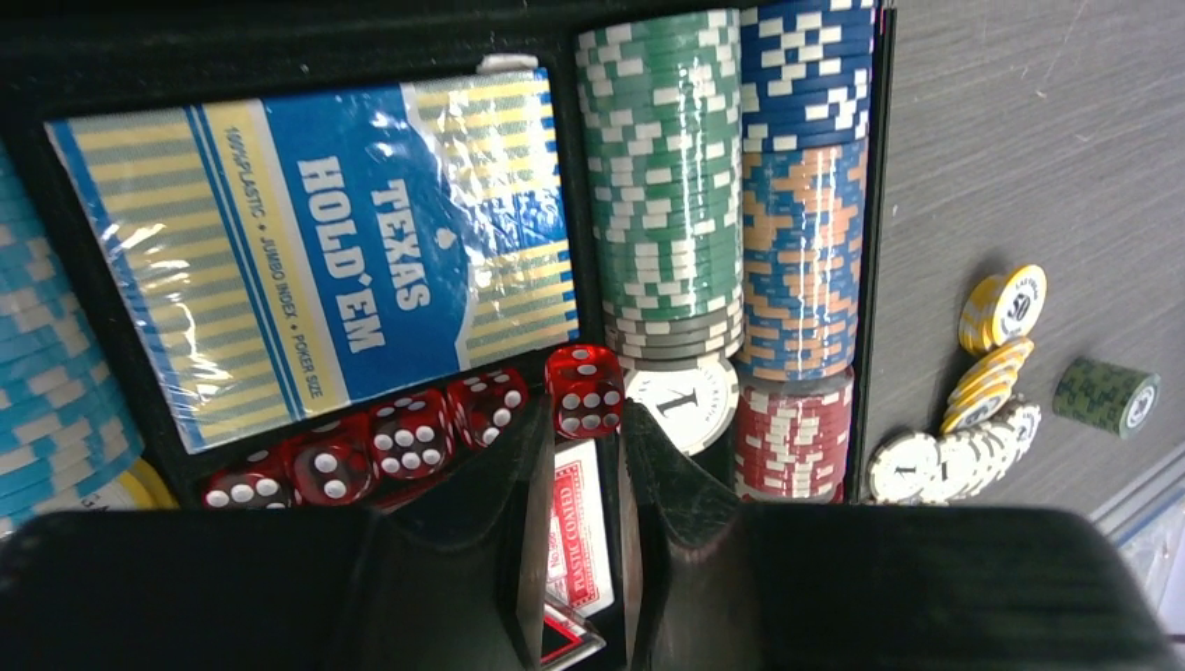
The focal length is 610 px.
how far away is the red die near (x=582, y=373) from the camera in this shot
Around 14.7 cm

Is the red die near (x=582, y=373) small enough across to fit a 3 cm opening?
Yes

